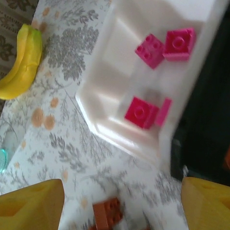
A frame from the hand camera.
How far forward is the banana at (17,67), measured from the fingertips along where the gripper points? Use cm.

32.8 cm

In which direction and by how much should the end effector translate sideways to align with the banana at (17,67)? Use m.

left by 0.213 m

